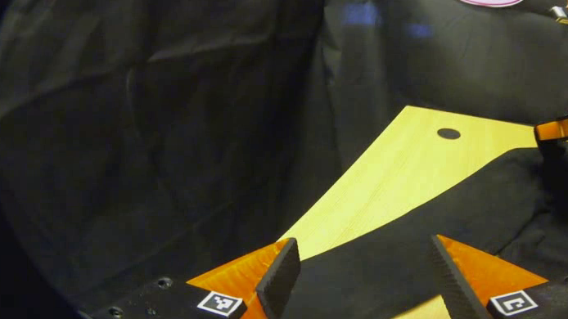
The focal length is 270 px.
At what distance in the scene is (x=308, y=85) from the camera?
2.317 ft

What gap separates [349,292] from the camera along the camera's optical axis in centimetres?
20.6

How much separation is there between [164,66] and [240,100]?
191 millimetres

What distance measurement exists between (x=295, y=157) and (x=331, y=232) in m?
0.458

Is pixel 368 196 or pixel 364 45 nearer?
pixel 368 196

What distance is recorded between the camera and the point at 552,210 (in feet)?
0.608

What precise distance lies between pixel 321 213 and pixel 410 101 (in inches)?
22.02

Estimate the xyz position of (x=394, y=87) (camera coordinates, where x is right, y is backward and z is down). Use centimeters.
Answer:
(32.6, -69.3, -24.5)

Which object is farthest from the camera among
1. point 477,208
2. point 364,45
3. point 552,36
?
point 364,45

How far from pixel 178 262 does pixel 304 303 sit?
1.177 feet

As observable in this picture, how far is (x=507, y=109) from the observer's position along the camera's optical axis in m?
0.497

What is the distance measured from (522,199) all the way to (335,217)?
248 millimetres

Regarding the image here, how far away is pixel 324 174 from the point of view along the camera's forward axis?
0.864 m

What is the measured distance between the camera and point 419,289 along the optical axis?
0.189 meters

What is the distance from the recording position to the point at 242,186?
1.939 feet

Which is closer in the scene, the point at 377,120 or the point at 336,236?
the point at 336,236

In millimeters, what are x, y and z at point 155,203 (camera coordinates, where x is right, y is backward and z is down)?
(-237, -424, 95)

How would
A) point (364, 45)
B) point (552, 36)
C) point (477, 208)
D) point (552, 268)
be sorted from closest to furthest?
point (552, 268) → point (477, 208) → point (552, 36) → point (364, 45)

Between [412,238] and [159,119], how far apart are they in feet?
1.385

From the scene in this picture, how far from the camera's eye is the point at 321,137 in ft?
2.659

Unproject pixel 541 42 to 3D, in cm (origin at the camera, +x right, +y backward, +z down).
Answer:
(62.9, -34.0, -32.4)

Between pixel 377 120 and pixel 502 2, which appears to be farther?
pixel 377 120

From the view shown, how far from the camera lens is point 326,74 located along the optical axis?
29.53 inches
